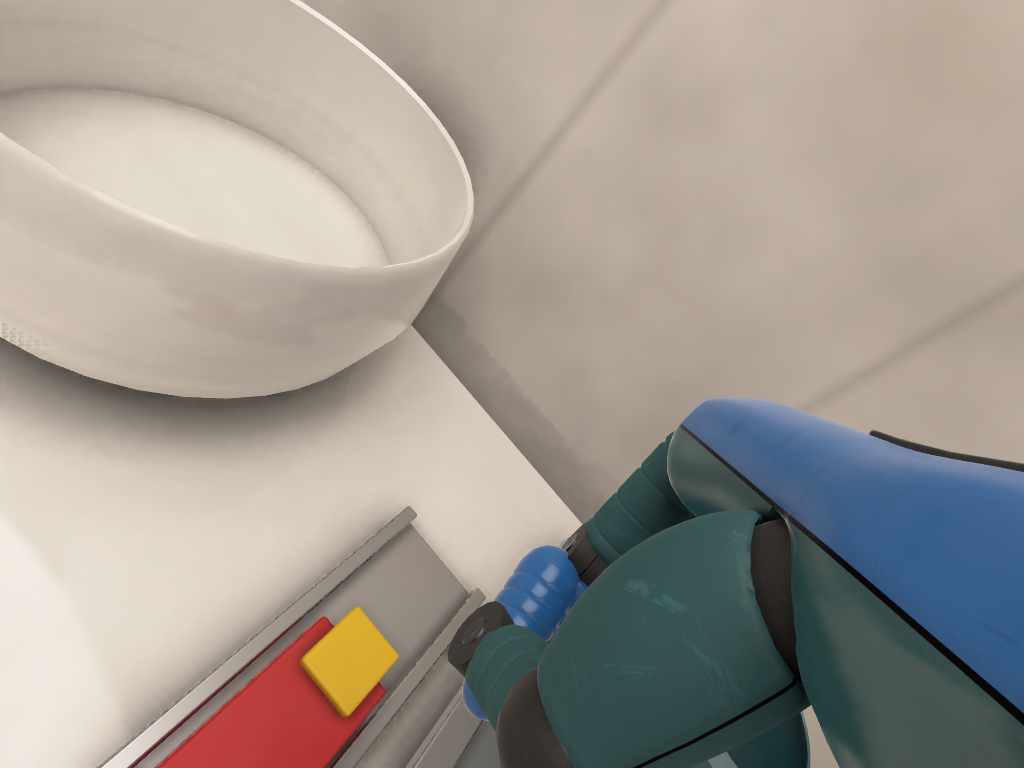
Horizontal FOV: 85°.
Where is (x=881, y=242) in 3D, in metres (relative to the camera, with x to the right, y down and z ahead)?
(0.254, -0.097, 0.383)

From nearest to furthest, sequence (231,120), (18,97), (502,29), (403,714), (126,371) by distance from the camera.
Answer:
(126,371)
(403,714)
(18,97)
(502,29)
(231,120)

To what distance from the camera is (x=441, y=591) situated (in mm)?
380

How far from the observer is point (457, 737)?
316 mm

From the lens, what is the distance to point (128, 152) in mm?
394

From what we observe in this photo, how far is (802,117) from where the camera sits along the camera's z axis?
1.246 ft

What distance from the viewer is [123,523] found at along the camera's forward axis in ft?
0.985

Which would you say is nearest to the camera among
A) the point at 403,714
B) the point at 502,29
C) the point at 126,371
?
the point at 126,371

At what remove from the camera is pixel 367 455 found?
422 mm

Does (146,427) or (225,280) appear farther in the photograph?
(146,427)

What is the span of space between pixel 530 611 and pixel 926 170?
39.8 cm

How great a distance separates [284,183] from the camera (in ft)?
1.574

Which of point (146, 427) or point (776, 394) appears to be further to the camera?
point (776, 394)

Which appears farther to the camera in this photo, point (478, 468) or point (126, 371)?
point (478, 468)

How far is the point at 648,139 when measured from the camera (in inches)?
16.95

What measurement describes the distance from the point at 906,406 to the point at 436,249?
37.8 centimetres

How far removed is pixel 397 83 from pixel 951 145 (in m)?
0.402

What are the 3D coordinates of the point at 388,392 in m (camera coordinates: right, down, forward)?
(-0.105, 0.007, 0.472)

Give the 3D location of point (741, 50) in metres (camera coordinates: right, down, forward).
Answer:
(0.158, -0.230, 0.383)

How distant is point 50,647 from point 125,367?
0.134 metres

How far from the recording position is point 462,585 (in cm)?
40.8

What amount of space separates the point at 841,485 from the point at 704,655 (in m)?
0.029

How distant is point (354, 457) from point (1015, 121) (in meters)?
0.475
